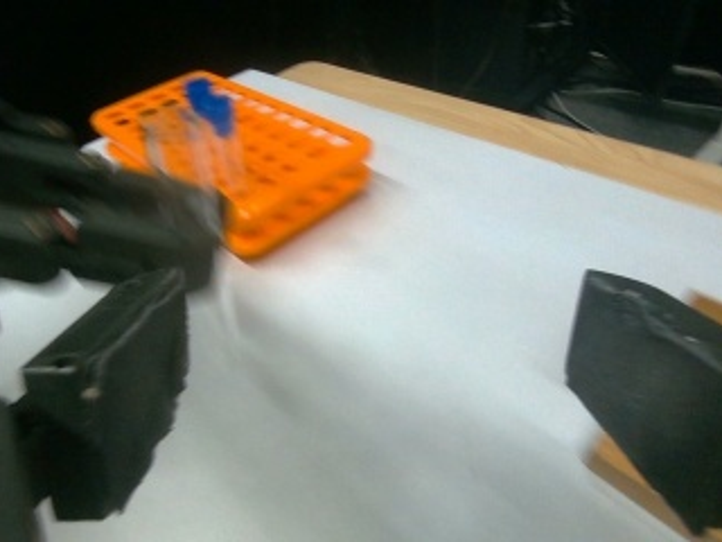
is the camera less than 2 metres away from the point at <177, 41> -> yep
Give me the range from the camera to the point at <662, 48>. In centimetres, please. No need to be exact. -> 145 centimetres
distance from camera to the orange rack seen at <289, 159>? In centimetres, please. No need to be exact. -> 34 centimetres
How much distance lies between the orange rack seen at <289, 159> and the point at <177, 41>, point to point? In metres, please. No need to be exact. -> 1.04 metres
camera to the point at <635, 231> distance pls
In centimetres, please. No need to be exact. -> 33 centimetres
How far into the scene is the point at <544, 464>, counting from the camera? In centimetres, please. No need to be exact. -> 22 centimetres
